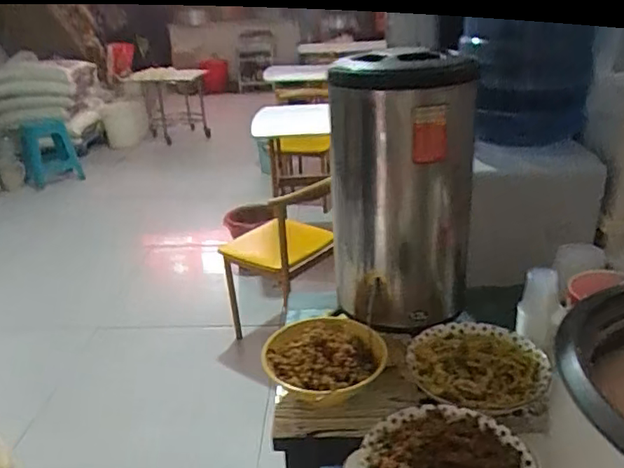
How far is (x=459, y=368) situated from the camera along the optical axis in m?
0.779

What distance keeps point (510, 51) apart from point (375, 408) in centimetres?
69.5

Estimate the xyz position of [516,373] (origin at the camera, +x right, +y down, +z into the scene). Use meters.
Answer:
(0.282, 0.193, 0.765)

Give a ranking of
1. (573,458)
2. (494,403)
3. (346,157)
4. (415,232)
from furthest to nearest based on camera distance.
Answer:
(346,157)
(415,232)
(494,403)
(573,458)

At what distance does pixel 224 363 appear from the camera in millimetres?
2266

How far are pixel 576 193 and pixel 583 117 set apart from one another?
145 mm

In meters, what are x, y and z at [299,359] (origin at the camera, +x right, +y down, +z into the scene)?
(-0.019, 0.189, 0.835)

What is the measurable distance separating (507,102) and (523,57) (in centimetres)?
14.2

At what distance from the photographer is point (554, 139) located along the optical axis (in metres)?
1.154

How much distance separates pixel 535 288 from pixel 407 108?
338mm

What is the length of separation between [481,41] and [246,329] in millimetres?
1612

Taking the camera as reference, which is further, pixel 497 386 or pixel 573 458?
pixel 497 386

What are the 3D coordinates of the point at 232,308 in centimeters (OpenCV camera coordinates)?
(-33.1, 30.9, 230.1)

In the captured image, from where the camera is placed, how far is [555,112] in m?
1.237

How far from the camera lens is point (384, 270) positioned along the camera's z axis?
98.5cm

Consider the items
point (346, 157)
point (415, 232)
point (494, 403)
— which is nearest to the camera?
point (494, 403)

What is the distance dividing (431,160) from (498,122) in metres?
0.525

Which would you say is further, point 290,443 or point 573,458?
point 290,443

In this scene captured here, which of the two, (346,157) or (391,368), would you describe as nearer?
(391,368)

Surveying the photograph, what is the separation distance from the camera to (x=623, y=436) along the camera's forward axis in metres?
0.449

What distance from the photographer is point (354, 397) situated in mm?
818

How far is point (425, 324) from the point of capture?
0.870m

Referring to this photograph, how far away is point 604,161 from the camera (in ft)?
3.324
